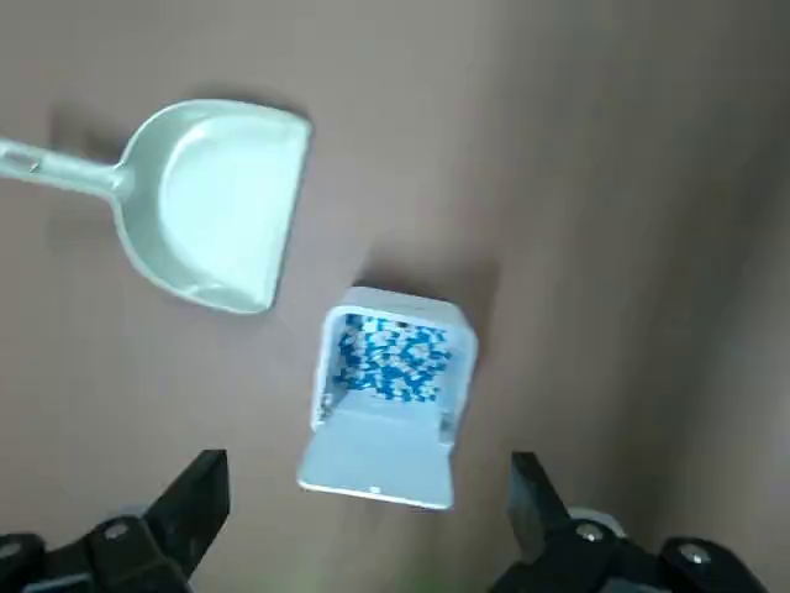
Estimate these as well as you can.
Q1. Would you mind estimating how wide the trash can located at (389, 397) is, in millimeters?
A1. 151 mm

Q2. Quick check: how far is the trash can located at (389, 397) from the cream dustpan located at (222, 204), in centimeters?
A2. 30.6 cm

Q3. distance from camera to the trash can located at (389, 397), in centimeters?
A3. 60.1 cm

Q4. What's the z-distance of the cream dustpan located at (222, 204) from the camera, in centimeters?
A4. 55.8 cm

